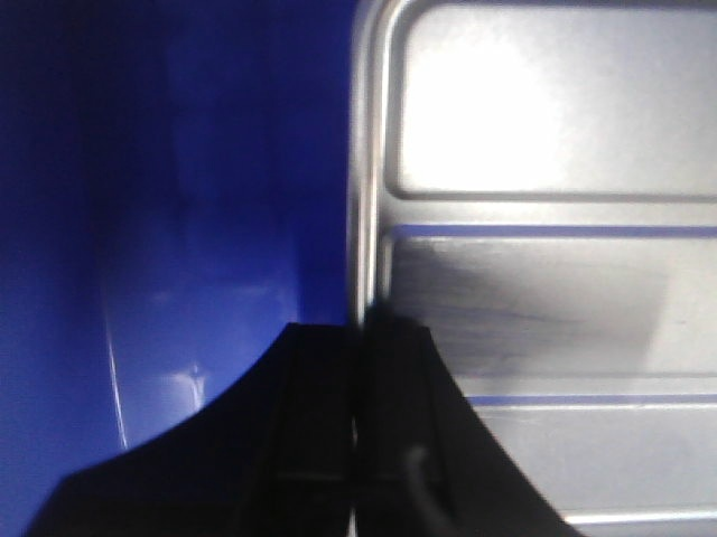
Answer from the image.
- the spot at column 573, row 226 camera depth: 11.6 cm.
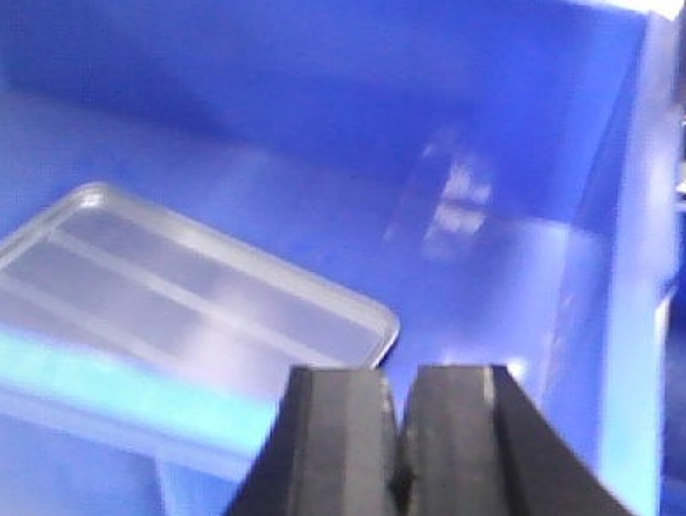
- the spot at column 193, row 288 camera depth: 51.1 cm.
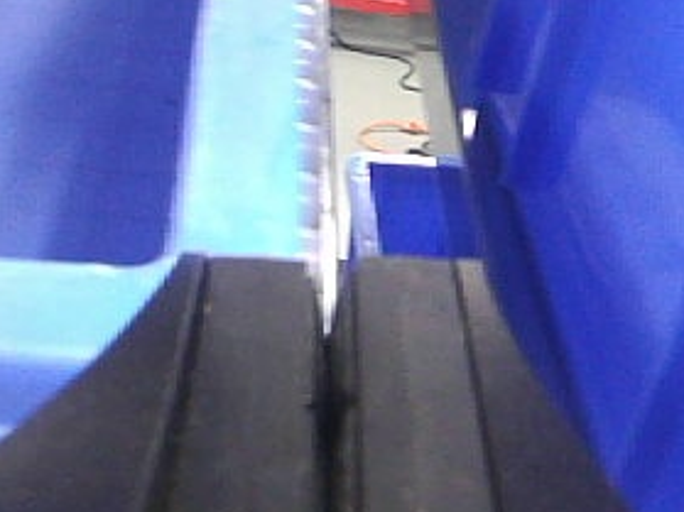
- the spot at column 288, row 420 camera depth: 9.1 cm.
